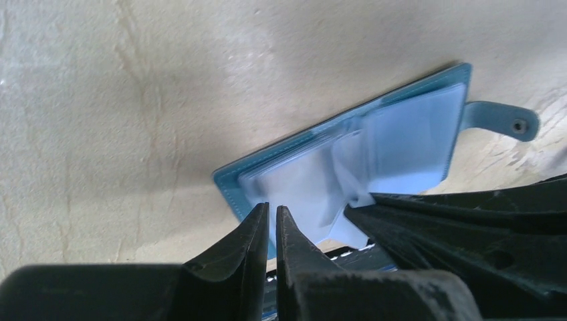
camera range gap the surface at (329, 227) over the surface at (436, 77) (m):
0.043
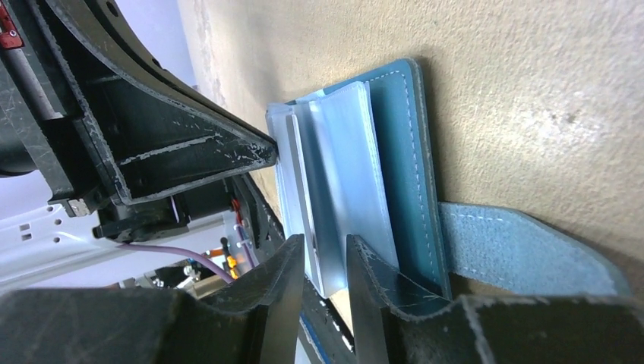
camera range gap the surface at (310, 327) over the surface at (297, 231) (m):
0.101
